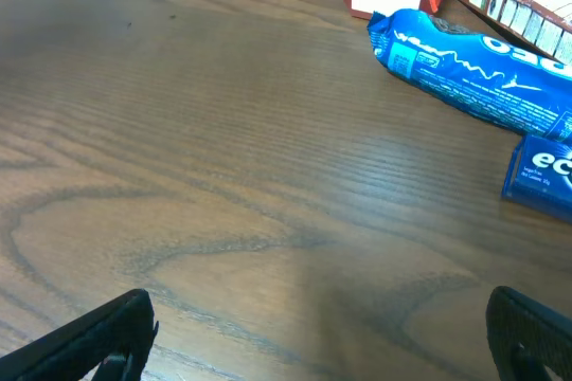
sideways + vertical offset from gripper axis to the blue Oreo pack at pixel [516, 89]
11.7cm to the right and 4.2cm up.
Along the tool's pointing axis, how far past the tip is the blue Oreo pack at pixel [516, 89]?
13.4cm.
